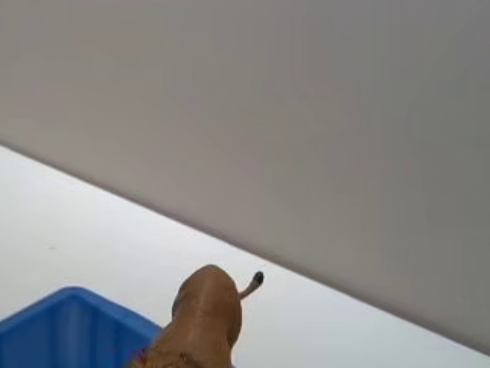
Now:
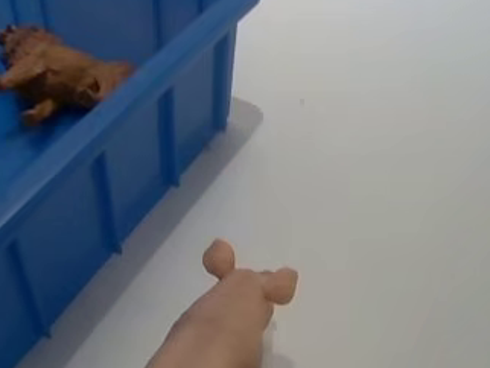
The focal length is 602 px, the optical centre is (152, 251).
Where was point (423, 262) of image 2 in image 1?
out of view
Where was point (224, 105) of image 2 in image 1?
out of view
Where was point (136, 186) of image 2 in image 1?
out of view
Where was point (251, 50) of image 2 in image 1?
out of view
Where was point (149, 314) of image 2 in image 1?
out of view
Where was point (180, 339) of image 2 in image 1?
out of view
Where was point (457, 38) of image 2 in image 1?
out of view
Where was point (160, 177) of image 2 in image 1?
out of view
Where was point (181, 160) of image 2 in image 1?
out of view
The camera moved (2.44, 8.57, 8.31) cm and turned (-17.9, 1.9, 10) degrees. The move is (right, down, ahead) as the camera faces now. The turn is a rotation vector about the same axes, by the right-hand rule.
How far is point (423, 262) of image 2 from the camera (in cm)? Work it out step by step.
In image 1: out of view, so can't triangulate
Depth ~ 24.0 cm
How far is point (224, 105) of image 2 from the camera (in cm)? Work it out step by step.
In image 1: out of view, so can't triangulate
Depth ~ 28.8 cm
